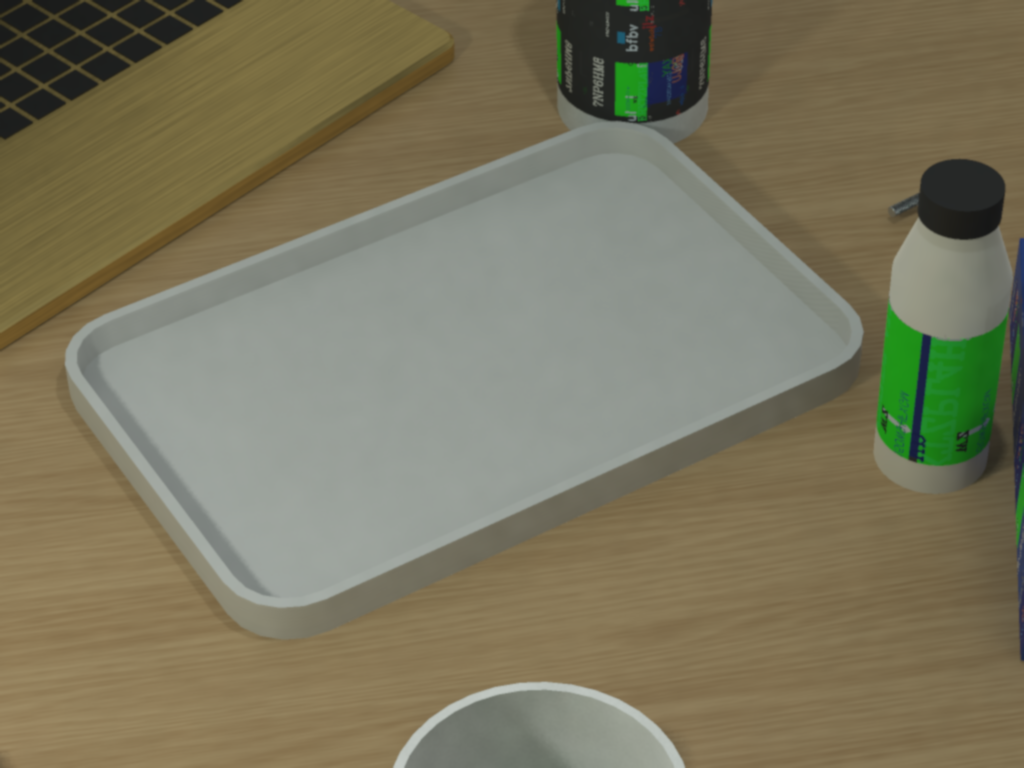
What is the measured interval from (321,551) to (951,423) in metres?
0.240

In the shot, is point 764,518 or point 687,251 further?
point 687,251

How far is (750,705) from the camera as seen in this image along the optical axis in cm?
96.5

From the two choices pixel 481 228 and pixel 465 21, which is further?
pixel 465 21

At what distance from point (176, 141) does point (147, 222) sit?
0.056 meters

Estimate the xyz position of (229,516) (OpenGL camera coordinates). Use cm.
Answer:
(-10.7, -5.0, -103.4)

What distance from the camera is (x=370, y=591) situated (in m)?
0.994

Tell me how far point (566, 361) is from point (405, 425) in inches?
2.89

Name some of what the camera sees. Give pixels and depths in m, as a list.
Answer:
- tray [455, 373]: 1.091 m

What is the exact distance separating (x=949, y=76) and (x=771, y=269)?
0.167 meters

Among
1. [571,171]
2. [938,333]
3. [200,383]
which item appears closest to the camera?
[938,333]

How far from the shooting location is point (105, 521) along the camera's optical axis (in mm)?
1037

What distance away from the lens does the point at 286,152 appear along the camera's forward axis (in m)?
1.188

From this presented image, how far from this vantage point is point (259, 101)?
1.212m

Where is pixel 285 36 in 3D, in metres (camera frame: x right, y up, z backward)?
(-0.104, 0.159, -1.248)

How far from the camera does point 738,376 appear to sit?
1087mm

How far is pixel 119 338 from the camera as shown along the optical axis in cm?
110.5

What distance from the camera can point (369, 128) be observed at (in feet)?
3.990
